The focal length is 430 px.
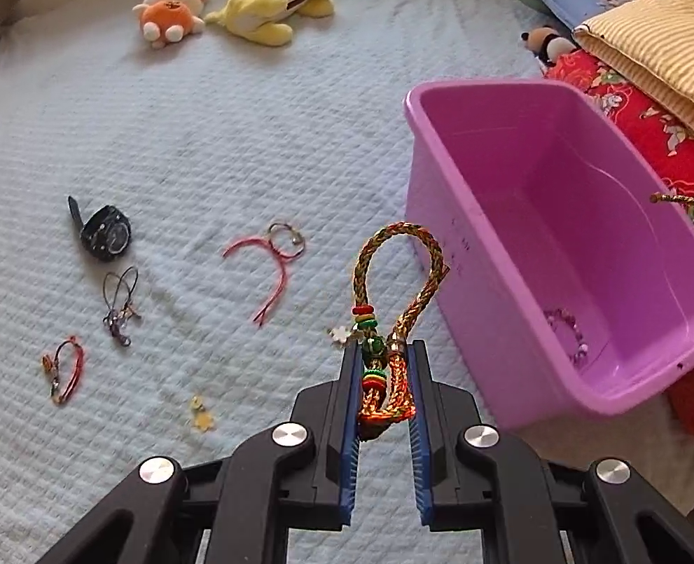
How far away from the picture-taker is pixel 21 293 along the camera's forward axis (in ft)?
1.475

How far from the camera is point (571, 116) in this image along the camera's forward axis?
1.489 ft

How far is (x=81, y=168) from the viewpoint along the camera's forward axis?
21.63 inches

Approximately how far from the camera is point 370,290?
491mm

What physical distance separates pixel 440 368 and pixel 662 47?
495 mm

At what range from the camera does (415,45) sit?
2.490ft

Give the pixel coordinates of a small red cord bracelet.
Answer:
(66, 369)

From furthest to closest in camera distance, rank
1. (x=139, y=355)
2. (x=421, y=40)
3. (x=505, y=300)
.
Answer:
(x=421, y=40)
(x=139, y=355)
(x=505, y=300)

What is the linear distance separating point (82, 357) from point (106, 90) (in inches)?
19.73

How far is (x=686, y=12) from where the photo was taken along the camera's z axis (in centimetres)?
39.0

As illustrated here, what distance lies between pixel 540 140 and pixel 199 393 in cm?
51.0

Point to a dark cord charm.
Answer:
(122, 305)

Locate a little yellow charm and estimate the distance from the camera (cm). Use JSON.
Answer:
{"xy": [202, 410], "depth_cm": 40.9}

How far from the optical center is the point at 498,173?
0.541 m

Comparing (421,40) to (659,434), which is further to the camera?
(421,40)

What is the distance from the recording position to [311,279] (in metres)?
0.493

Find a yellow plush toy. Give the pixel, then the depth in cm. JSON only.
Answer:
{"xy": [268, 1], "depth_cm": 65.8}

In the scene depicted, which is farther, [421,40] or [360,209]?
[421,40]

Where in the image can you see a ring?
(279, 252)

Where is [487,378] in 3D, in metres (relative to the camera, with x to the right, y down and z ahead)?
(0.138, 0.098, 0.404)

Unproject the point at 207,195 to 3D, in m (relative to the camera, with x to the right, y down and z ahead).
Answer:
(-0.187, -0.111, 0.542)

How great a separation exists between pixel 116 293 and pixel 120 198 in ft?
0.492

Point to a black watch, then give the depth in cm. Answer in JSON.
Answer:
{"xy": [103, 230], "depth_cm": 45.5}
